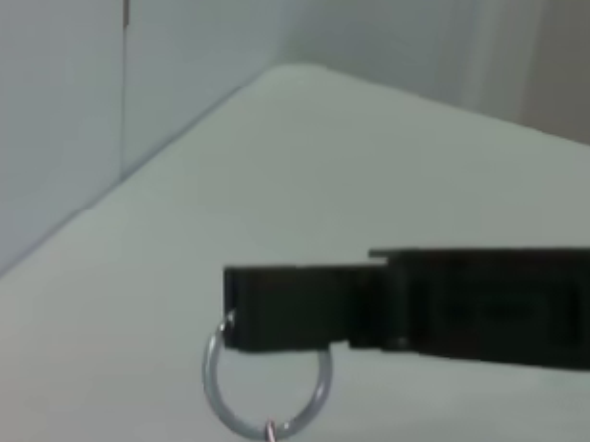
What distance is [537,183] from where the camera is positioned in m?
0.719

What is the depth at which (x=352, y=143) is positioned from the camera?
73.9 centimetres

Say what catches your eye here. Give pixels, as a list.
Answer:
- ring [268,385]

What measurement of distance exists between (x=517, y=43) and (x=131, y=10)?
0.895m

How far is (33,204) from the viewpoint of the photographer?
0.594 meters

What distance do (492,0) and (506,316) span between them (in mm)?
1051

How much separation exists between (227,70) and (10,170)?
22.2 cm

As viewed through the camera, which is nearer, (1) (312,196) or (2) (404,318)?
(2) (404,318)

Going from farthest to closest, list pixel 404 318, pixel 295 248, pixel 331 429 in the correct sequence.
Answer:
pixel 295 248, pixel 331 429, pixel 404 318

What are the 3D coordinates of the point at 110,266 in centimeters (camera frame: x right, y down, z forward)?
(-9.6, 2.4, 60.9)

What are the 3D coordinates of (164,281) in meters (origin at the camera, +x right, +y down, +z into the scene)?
(-0.067, 0.031, 0.602)

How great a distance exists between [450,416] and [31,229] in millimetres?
232

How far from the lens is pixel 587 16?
1.420 m

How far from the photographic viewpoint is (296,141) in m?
0.735

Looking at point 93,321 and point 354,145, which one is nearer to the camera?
point 93,321

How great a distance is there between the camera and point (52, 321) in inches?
22.27

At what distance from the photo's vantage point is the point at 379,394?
545mm

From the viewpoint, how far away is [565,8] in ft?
4.671
